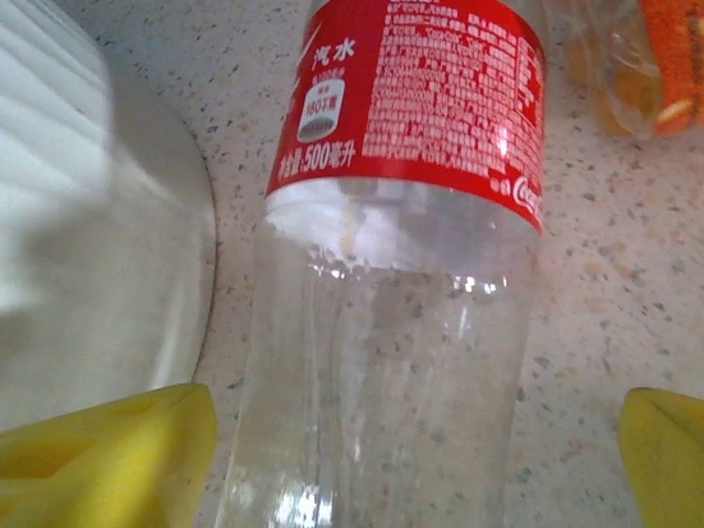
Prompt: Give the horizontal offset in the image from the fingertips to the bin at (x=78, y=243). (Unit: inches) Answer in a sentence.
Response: Centering the tool tip on the bin at (x=78, y=243) calls for a sideways translation of 3.1 inches left.

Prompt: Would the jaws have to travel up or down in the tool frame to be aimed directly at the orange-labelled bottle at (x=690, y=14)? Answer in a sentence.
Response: For pointing at the orange-labelled bottle at (x=690, y=14), the required vertical shift in the end effector's frame is up.

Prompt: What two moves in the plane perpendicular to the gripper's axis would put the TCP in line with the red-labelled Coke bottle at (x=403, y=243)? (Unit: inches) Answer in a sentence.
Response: The in-plane displacement from the gripper axis to the red-labelled Coke bottle at (x=403, y=243) amounts to 0.1 inches left and 1.2 inches up.

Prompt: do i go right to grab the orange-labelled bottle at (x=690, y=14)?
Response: yes

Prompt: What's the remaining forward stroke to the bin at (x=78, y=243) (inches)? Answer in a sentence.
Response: In the pointing direction, the distance still to close between the jaws and the bin at (x=78, y=243) is 1.2 inches.

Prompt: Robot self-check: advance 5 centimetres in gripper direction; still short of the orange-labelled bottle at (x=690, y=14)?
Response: no

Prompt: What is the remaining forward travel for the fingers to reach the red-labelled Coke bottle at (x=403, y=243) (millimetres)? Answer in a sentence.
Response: The axial distance from the jaws to the red-labelled Coke bottle at (x=403, y=243) is 8 millimetres.

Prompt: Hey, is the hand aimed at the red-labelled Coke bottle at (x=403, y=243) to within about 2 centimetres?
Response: no

